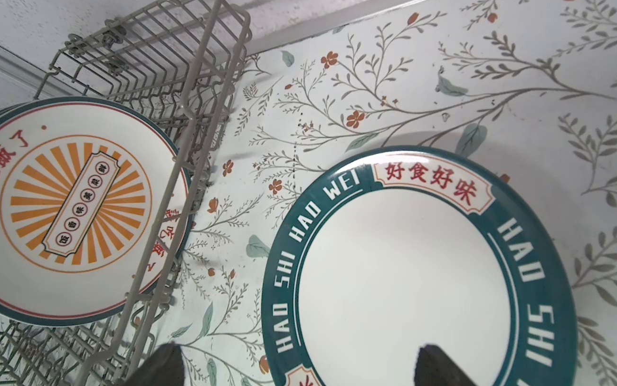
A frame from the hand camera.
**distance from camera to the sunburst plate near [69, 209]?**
Around 0.268 meters.

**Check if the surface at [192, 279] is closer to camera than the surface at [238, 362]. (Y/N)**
N.

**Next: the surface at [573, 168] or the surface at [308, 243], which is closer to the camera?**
The surface at [573, 168].

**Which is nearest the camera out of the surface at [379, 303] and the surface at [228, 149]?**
The surface at [379, 303].

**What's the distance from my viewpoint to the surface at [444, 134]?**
Around 0.224 meters.

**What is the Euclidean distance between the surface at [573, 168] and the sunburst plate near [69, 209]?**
Around 0.363 meters.

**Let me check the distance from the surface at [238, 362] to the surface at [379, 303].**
Around 0.126 meters.

